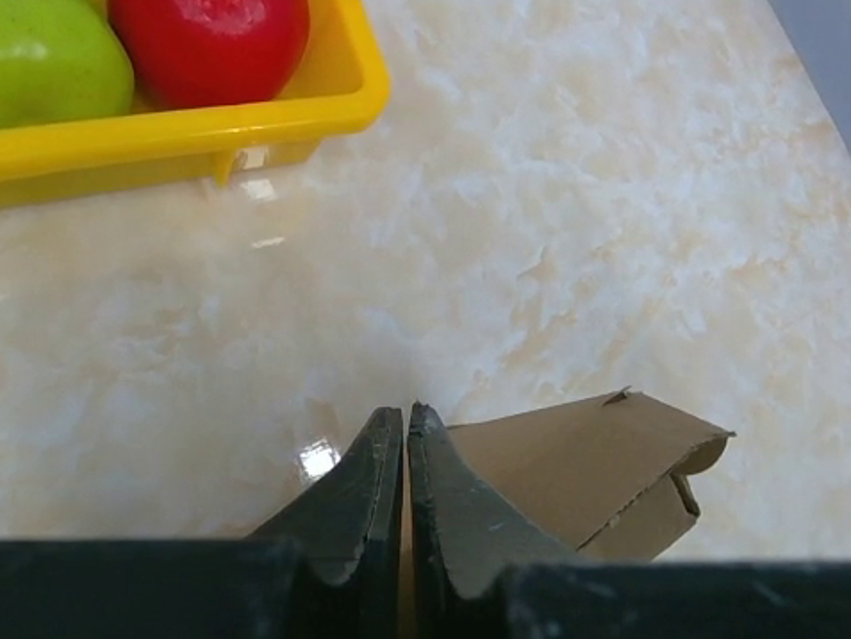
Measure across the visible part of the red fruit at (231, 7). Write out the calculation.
Actual size ~ 7.1 cm
Edge pixels: (109, 7), (307, 7)
Apparent size = 307 - 109 = 198 px
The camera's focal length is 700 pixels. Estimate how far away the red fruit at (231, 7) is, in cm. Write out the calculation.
Distance = focal length * actual size / apparent size = 700 * 7.1 / 198 = 25.1 cm
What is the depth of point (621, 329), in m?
0.362
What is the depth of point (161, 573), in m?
0.033
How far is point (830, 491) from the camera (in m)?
0.390
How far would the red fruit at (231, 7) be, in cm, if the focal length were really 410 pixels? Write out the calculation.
Distance = focal length * actual size / apparent size = 410 * 7.1 / 198 = 14.7 cm
